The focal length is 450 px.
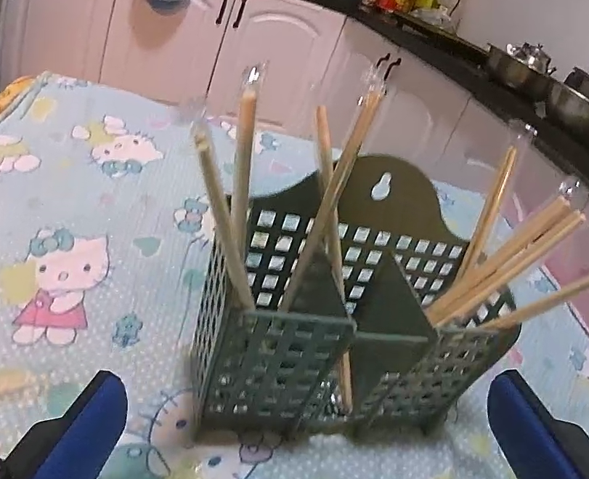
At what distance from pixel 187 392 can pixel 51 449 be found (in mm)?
196

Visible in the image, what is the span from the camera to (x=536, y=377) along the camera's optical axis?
0.38 meters

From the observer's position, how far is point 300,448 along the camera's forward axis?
0.834 feet

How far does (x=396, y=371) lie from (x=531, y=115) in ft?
2.14

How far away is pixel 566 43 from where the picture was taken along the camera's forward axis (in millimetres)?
1189

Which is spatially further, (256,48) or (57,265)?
(256,48)

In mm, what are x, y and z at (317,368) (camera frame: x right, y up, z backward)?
(12, -67, -226)

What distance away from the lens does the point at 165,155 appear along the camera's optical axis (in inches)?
19.01

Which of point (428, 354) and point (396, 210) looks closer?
point (428, 354)

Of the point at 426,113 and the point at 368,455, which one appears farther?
the point at 426,113

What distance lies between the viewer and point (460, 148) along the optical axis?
2.954 feet

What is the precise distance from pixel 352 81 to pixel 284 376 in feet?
4.42

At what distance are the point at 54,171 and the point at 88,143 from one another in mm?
72

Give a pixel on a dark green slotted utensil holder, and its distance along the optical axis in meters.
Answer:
(348,344), 0.211 meters

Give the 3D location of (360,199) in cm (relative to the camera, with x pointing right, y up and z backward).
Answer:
(3.7, 2.3, -25.2)

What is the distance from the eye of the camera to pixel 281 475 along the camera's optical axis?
0.769 feet

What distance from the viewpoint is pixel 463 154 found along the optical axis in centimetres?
89.3

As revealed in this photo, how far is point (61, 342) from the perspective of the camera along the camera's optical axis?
25.4cm
